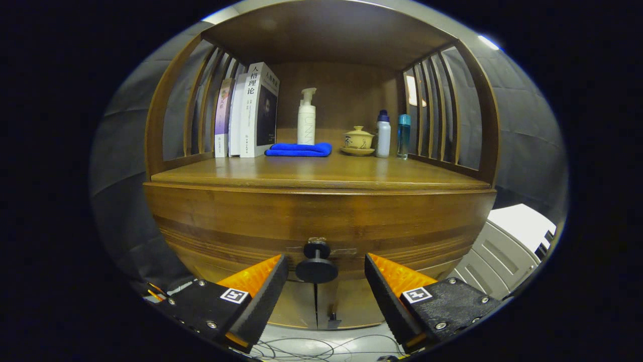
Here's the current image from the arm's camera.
Query: Seen from the camera, which is farther off, the spot at (242, 172) or the spot at (227, 143)? Use a full sentence.
Result: Of the spot at (242, 172) and the spot at (227, 143), the more remote from the camera is the spot at (227, 143).
Query: How far is the spot at (333, 93) from me, looking through this camera? Use a full sentence.
Result: The spot at (333, 93) has a depth from the camera of 16.6 inches.
Query: distance from camera to the spot at (354, 190)? Use a full sentence.
Result: The distance between the lens and the spot at (354, 190) is 5.9 inches.
Query: Say which is more distant from the camera: the spot at (277, 112) or the spot at (460, 169). Use a full sentence.
Result: When the spot at (277, 112) and the spot at (460, 169) are compared by camera distance, the farther is the spot at (277, 112).
Query: The spot at (242, 172) from the spot at (460, 169), distance? Use a full sentence.
Result: From the spot at (242, 172) to the spot at (460, 169) it is 14.0 inches.
Query: Where along the depth axis is the spot at (229, 105), counting from the camera? Use a full sentence.
Result: The distance from the camera to the spot at (229, 105) is 11.5 inches.
Query: The spot at (227, 143) from the spot at (354, 190), distance? Use a full sentence.
Result: The actual distance between the spot at (227, 143) and the spot at (354, 190) is close to 13.3 inches.
Query: If you stretched a string from the spot at (333, 93) straight to the spot at (229, 105), how long would it be? Use a full sentence.
Result: The estimated distance from the spot at (229, 105) to the spot at (333, 93) is 11.8 inches.
